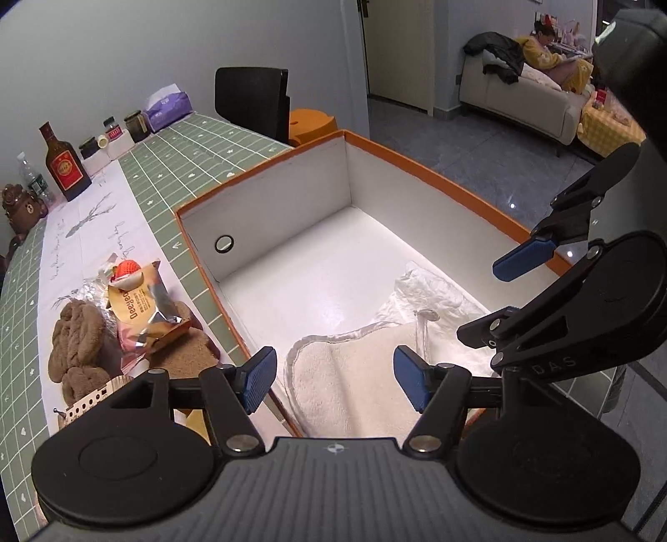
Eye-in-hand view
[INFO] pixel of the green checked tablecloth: (200, 142)
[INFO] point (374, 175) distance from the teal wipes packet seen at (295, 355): no teal wipes packet visible
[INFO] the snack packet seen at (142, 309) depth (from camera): 10 inches
